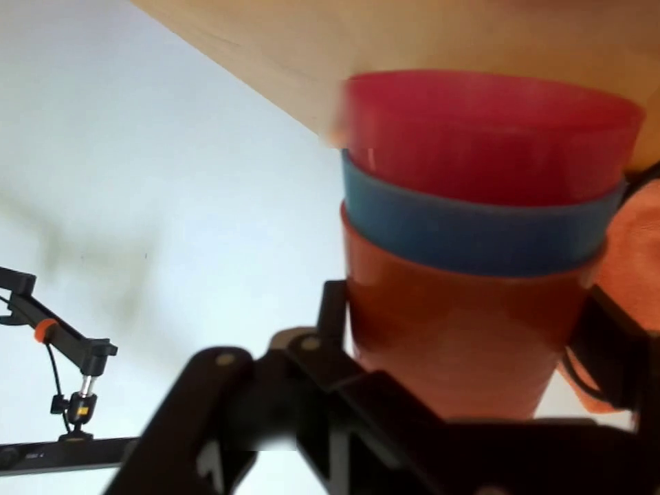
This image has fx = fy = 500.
Prompt: Please determine how far apart the blue cup at [478, 234] and pixel [117, 368] are.
Response: about 0.810 m

Prompt: At what distance from the camera does the orange cup at [464, 337] appear?
Response: about 0.123 m

Prompt: Distance, the orange cup at [464, 337] to the pink-red cup at [491, 137]?
Response: about 0.050 m

Prompt: What depth would a depth sensor at the camera report for the blue cup at [478, 234]?
Response: about 0.108 m

Prompt: Which has the larger distance to the camera, pixel [163, 350] or the pink-red cup at [491, 137]?
Response: pixel [163, 350]

Prompt: How much distance separates the camera from pixel [114, 264]?
Response: about 0.803 m

Prompt: What's the z-distance of pixel [380, 248] from the camera?
Response: about 0.123 m

Prompt: What's the range from the camera to pixel [117, 368]?
Response: about 0.808 m

